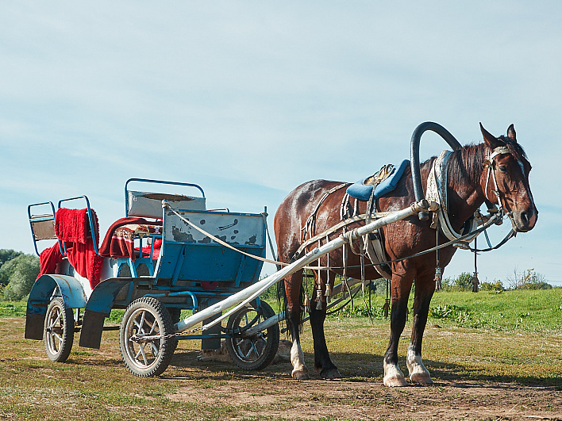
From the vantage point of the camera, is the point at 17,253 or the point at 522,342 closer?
the point at 522,342

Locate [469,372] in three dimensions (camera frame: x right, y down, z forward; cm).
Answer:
(219, 188, 691)

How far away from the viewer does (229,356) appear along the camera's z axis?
26.1 feet

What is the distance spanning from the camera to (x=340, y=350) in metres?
9.13

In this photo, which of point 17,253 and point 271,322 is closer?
point 271,322

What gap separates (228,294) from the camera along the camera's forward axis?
718 cm

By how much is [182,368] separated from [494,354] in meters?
4.48

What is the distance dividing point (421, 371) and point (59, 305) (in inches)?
181

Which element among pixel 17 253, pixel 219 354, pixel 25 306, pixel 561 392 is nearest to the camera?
pixel 561 392

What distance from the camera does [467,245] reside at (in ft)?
18.9

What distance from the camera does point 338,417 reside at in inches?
175

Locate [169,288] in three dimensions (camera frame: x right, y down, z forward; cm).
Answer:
(-135, 95, 721)

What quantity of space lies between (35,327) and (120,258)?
6.64ft

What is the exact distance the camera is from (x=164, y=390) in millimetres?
5658

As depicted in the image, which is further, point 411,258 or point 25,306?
point 25,306

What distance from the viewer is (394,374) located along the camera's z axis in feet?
19.1

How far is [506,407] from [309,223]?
300 cm

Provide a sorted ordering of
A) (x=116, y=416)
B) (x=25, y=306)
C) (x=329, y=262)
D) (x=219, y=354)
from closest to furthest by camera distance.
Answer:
(x=116, y=416), (x=329, y=262), (x=219, y=354), (x=25, y=306)

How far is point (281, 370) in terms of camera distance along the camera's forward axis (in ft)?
24.2

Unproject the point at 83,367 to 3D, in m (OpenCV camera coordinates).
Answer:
(-2.40, 1.91, 7.26)

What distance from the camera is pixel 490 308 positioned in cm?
1562

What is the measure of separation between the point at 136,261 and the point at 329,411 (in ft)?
11.5

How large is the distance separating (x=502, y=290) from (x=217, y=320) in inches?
624
